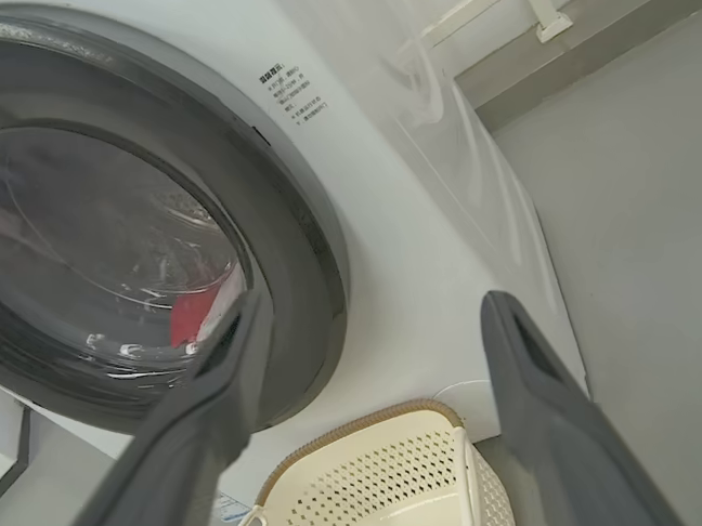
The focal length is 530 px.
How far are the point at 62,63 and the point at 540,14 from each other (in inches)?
44.77

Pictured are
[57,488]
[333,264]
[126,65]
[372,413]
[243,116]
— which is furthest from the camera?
[57,488]

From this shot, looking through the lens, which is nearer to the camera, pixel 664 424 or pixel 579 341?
pixel 664 424

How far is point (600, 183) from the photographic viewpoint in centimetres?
87.2

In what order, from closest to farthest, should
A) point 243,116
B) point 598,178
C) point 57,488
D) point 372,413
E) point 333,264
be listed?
point 243,116, point 333,264, point 372,413, point 598,178, point 57,488

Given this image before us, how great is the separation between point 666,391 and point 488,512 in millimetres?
250

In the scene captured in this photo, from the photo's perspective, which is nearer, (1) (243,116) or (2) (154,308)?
(1) (243,116)

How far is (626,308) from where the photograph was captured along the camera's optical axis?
67.2 cm

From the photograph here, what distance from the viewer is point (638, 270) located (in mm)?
702

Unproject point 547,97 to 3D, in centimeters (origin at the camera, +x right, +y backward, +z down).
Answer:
(43.8, -118.4, -37.2)

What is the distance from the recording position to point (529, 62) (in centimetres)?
119.9

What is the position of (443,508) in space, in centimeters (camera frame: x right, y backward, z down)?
(11.1, -64.0, 29.8)

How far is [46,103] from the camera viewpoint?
38.4 centimetres

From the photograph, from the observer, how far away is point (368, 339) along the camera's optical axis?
0.545m

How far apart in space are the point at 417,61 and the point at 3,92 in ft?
1.476

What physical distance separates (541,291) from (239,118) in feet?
1.351

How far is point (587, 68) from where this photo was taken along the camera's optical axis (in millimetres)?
1129

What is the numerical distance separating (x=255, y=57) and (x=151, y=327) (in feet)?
1.299

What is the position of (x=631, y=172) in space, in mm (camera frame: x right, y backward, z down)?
(447, -842, -145)

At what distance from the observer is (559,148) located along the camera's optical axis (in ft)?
3.335

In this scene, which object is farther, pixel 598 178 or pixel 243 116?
pixel 598 178

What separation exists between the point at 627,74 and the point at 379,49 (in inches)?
29.76

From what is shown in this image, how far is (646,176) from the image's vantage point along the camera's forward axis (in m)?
0.812
